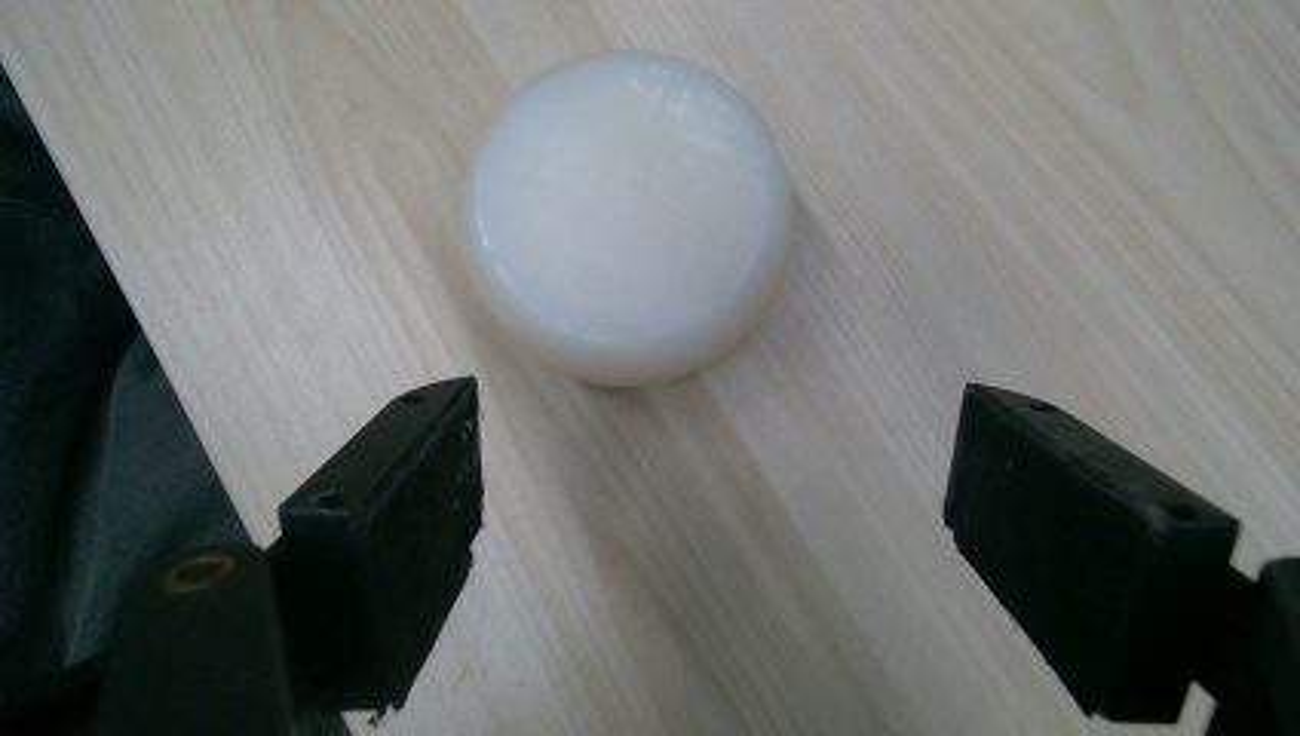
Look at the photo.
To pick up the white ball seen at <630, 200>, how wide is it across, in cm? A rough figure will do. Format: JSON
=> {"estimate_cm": 6}
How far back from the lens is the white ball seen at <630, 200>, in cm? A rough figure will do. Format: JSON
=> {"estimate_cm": 13}
